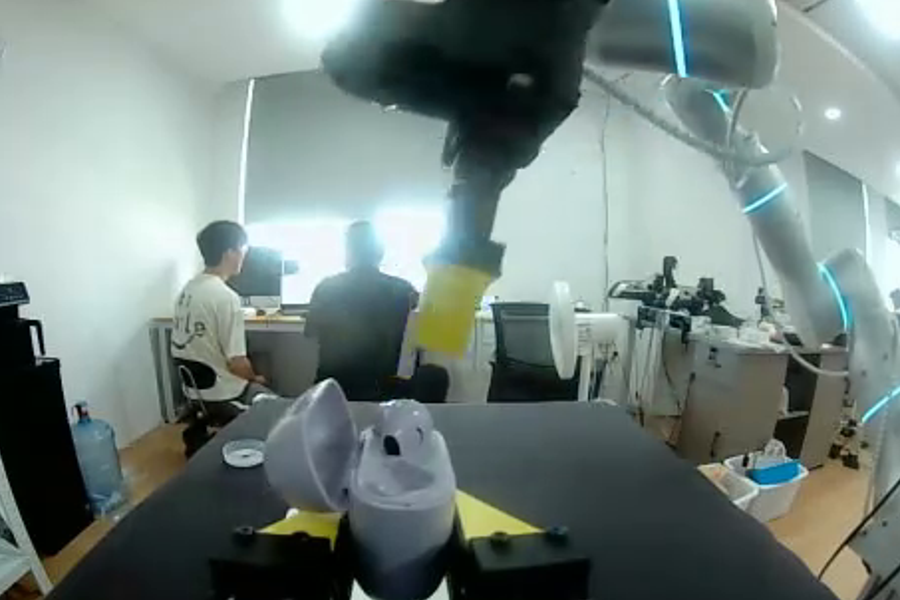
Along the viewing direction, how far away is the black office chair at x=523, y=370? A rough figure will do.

~1787 millimeters

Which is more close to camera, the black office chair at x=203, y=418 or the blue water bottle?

The blue water bottle

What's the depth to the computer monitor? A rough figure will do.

~2475 millimeters

